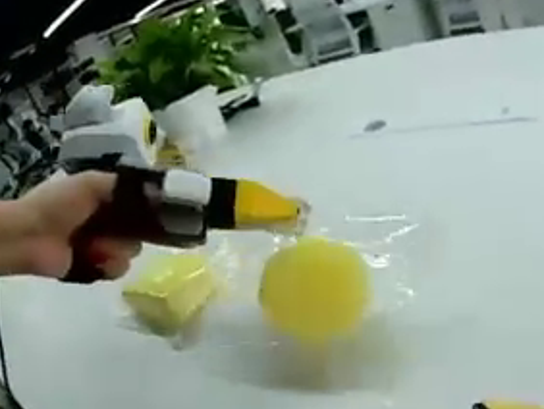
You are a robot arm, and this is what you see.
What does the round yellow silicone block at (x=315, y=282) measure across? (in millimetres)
76 mm
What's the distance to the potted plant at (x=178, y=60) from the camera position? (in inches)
31.5 in
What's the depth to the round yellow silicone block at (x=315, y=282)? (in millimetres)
274 mm
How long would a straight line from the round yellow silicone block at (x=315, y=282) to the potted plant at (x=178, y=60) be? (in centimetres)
68.5 cm
